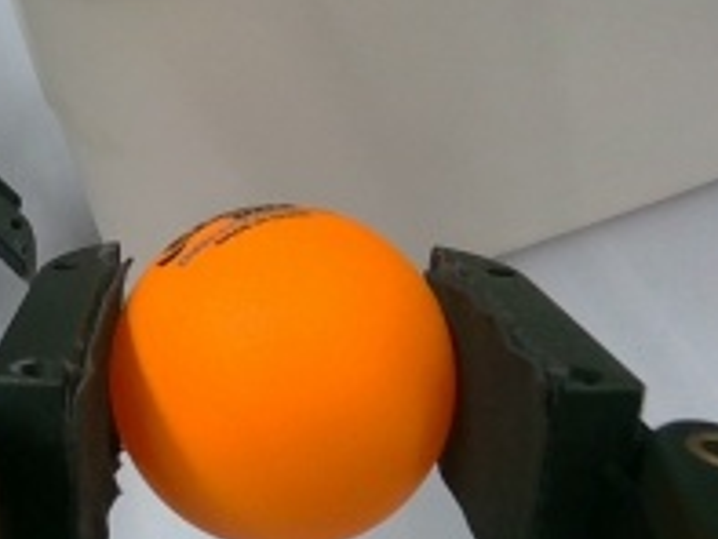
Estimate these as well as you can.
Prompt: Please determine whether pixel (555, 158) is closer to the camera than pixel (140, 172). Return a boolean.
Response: false

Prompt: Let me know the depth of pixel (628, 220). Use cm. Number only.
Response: 30

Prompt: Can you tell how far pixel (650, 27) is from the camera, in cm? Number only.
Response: 20

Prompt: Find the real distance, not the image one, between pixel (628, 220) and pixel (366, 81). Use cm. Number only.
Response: 16

